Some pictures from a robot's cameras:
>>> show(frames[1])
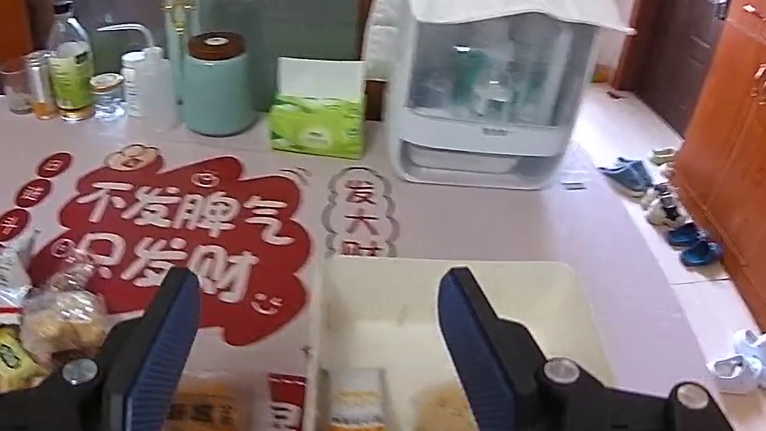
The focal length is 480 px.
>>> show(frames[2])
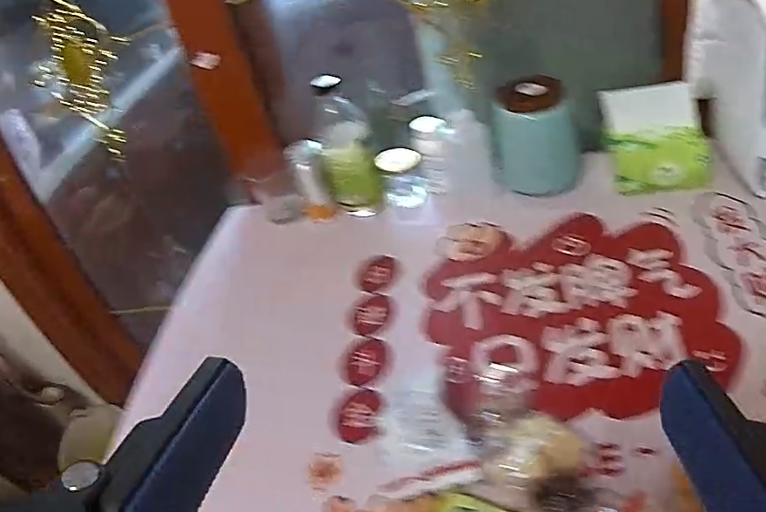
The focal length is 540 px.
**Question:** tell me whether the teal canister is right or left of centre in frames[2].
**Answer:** Right

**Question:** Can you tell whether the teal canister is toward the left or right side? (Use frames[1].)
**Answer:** Left

